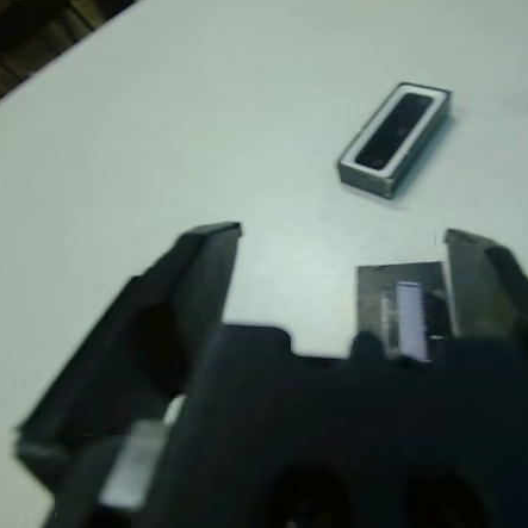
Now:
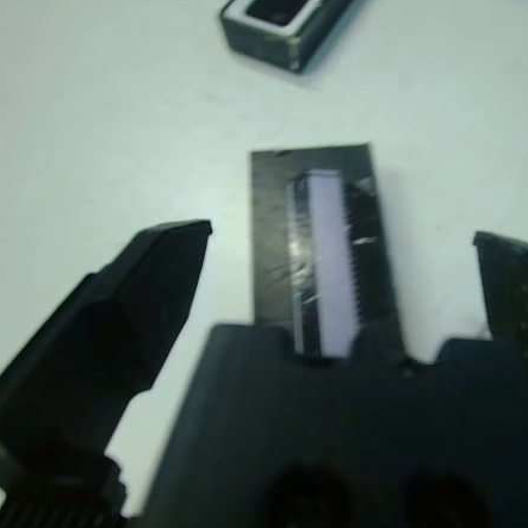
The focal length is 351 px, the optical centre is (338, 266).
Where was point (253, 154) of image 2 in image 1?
[358, 268]
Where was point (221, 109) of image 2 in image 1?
[334, 226]
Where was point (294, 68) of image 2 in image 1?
[388, 196]
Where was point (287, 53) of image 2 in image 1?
[383, 187]
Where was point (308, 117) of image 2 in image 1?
[397, 232]
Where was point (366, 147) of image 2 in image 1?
[442, 263]
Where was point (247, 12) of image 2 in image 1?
[355, 160]
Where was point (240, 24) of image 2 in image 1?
[350, 168]
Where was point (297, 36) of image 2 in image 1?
[391, 177]
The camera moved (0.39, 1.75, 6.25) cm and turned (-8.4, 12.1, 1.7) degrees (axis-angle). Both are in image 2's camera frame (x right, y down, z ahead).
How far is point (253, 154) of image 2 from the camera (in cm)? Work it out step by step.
Same point in image 1: (358, 268)
Lens distortion: small
Without the rotation = (358, 268) rotated by (8.4, -12.1, -1.7) degrees = (282, 216)
Shift in y = 216 - 154 = 62 px
Pixels from centre = 216 - 266 = -50 px
Depth = (focal length * move down - pixels from centre * move ahead) / shift = (351 * 1.75 - (-50) * 6.25) / 62 = (614.25 - (-312.5)) / 62 = 926.75 / 62 = 14.9 cm
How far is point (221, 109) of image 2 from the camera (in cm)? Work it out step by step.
Same point in image 1: (334, 226)
Lens distortion: small
Without the rotation = (334, 226) rotated by (8.4, -12.1, -1.7) degrees = (255, 172)
Shift in y = 172 - 109 = 63 px
Pixels from centre = 172 - 266 = -94 px
Depth = (focal length * move down - pixels from centre * move ahead) / shift = (351 * 1.75 - (-94) * 6.25) / 63 = (614.25 - (-587.5)) / 63 = 1201.75 / 63 = 19.1 cm
